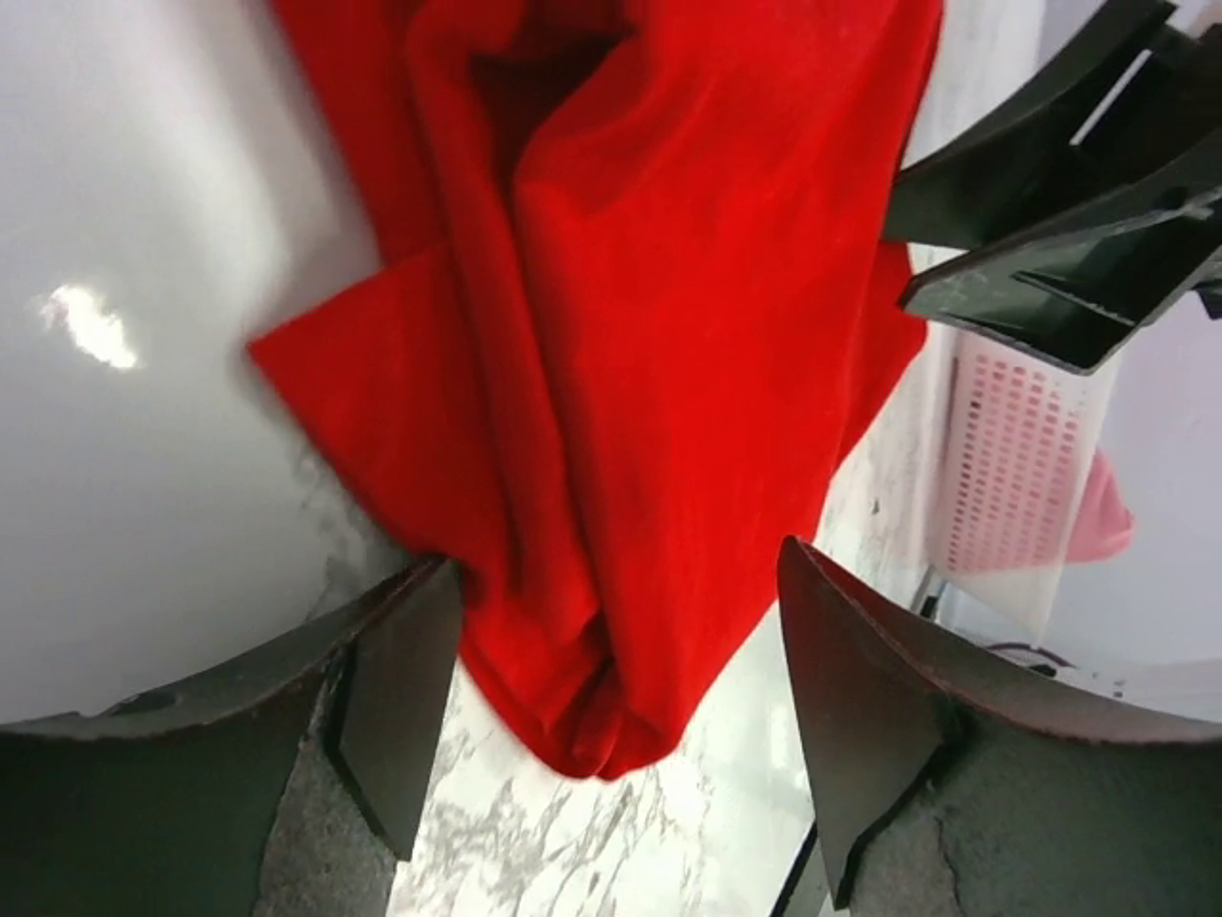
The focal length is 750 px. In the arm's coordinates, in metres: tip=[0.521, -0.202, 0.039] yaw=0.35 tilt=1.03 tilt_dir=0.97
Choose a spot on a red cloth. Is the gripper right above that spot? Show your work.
Red cloth: at (617, 354)
Going straight down, the gripper lands at: (604, 551)
Gap right in the image ≈ 0.002 m
Gap up in the image ≈ 0.040 m
Image right, in the arm's axes = (cos(yaw), sin(yaw)) = (cos(0.35), sin(0.35)) = (0.939, 0.343)
Image up, in the arm's axes = (-sin(yaw), cos(yaw)) = (-0.343, 0.939)
Move = gap right * image right + gap up * image up = 0.002 * (0.939, 0.343) + 0.040 * (-0.343, 0.939) = (-0.012, 0.038) m
Goal = tip + move = (0.521, -0.202) + (-0.012, 0.038) = (0.509, -0.164) m
Distance to move = sqrt((-0.012)^2 + 0.038^2) = 0.040 m
Lined up (within 0.02 m)? 0.040 >= 0.02, so no
